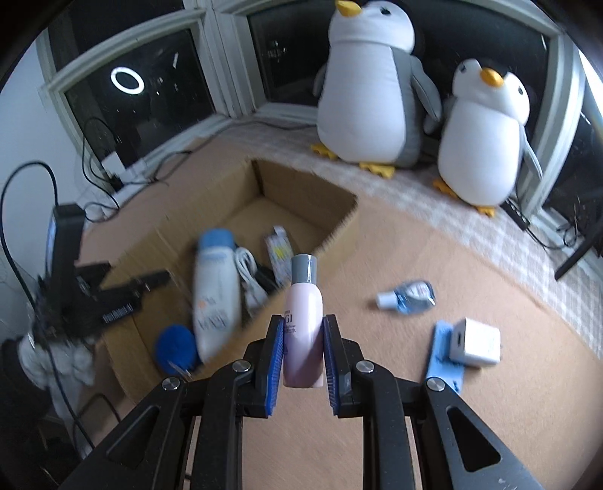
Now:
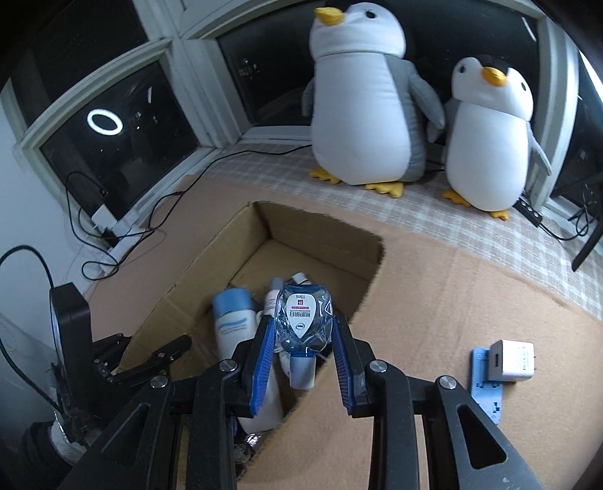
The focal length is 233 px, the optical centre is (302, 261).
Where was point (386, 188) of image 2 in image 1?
[378, 169]
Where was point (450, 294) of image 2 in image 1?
[421, 267]
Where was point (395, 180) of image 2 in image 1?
[388, 163]
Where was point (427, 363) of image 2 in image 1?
[388, 327]
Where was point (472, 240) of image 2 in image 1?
[453, 226]
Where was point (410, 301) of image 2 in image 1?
[380, 265]
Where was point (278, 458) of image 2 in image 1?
hidden
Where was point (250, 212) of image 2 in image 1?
[247, 168]
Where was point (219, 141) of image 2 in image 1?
[234, 111]
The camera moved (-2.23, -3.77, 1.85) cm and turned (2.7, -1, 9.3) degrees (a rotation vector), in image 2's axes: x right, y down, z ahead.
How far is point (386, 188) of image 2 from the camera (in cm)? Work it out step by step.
In image 1: (378, 169)
Lens distortion: too large to triangulate
Depth ≈ 30.6 cm
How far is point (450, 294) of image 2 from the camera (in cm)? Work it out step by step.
In image 1: (421, 267)
Lens distortion: too large to triangulate
Depth ≈ 20.4 cm
